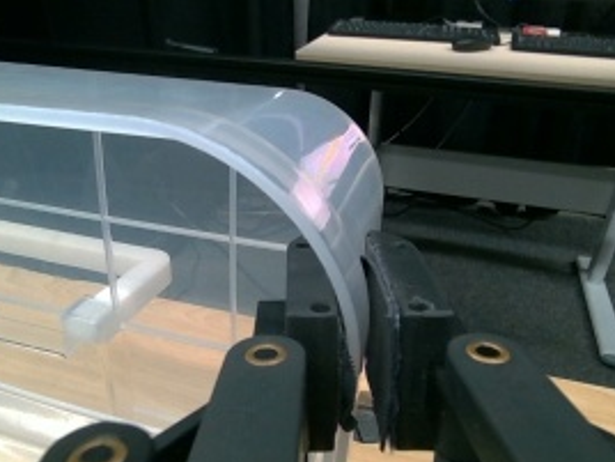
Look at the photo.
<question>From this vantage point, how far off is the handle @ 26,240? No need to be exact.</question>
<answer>I'd say 0.2 meters.</answer>
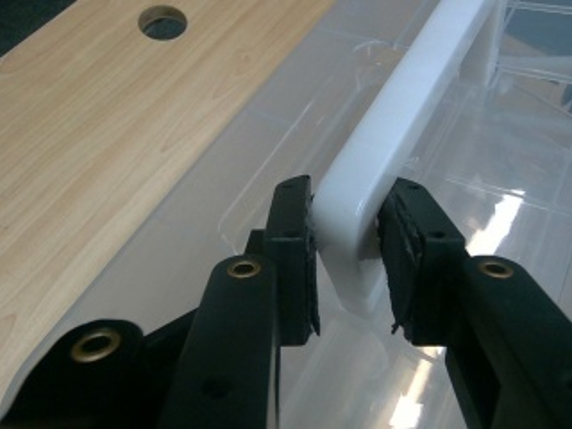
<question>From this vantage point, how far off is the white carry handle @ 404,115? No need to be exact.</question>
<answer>I'd say 0.1 meters.</answer>
